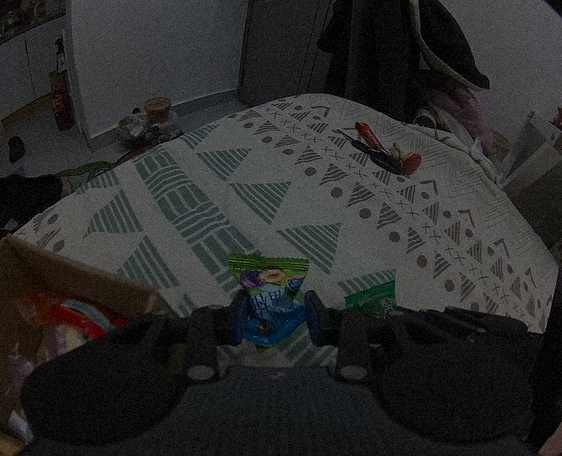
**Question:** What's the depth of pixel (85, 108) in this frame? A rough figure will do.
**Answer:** Depth: 84 cm.

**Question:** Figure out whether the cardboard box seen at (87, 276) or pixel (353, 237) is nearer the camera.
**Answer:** It looks like the cardboard box seen at (87, 276) is nearer.

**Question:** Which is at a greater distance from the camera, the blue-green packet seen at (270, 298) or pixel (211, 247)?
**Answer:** Pixel (211, 247), it's more distant.

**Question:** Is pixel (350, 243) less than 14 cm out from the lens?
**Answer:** no

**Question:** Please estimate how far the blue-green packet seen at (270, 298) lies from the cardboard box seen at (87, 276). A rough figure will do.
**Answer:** Around 11 cm.

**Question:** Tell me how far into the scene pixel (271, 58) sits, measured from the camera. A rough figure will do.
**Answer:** That's 116 cm.

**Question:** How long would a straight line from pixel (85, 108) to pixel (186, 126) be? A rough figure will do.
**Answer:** Around 54 cm, point to point.

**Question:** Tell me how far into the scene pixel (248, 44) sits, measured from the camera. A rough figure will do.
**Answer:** That's 120 cm.

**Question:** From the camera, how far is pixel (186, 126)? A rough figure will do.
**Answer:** 122 cm.

